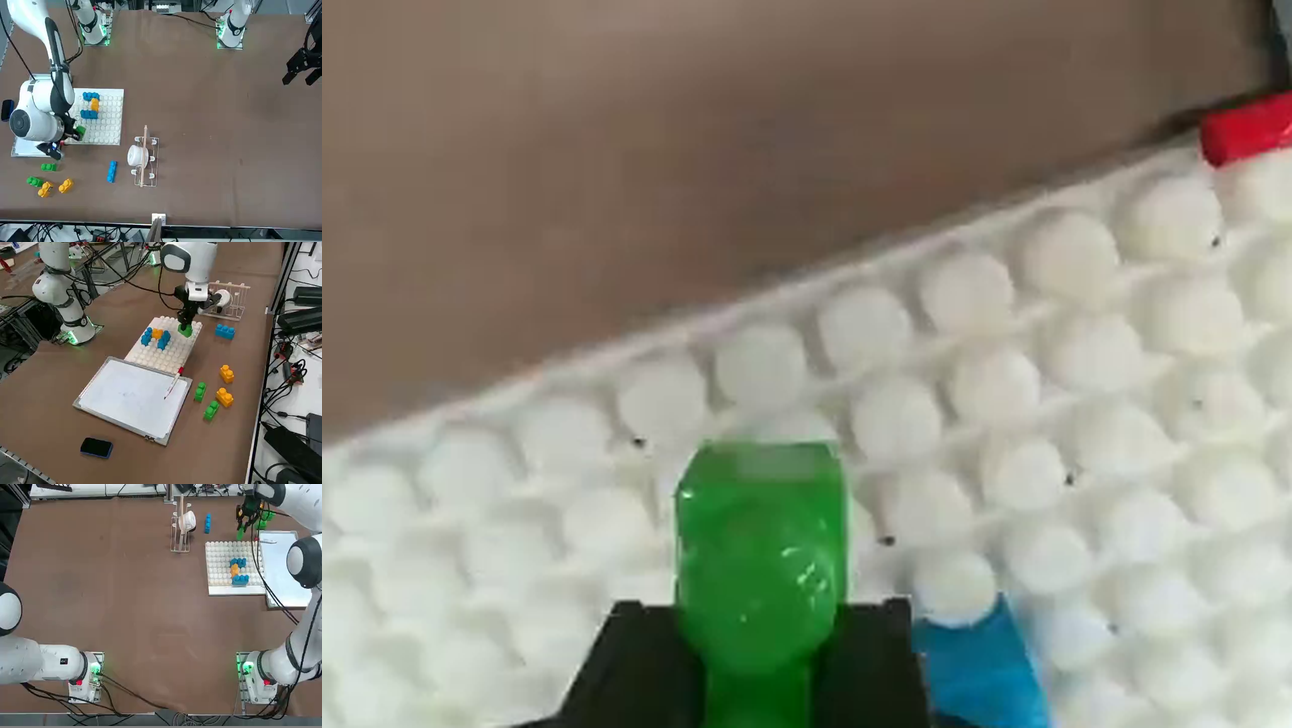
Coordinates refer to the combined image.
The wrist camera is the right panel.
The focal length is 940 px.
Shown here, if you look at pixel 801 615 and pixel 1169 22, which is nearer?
pixel 801 615

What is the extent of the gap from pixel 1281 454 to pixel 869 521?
0.437ft

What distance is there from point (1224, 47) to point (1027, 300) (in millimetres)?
102

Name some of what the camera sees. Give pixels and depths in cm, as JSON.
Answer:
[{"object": "green block", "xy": [754, 639], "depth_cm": 13.1}]

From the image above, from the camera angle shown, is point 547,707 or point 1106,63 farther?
point 547,707

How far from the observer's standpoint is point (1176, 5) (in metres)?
0.28

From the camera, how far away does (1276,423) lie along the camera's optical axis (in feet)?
0.96

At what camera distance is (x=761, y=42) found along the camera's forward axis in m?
0.28

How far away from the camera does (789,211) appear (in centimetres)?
29.7

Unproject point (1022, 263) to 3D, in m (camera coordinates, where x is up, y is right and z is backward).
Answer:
(0.029, 0.063, -0.273)

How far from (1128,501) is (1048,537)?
2.8cm

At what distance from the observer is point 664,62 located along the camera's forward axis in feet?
0.92

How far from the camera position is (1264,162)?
0.849 ft

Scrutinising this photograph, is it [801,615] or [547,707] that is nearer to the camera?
[801,615]

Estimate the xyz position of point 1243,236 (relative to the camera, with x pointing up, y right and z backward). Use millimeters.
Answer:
(37, 128, -272)

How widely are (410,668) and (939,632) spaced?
0.17 metres

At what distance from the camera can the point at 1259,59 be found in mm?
286

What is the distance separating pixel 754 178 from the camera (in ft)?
0.96
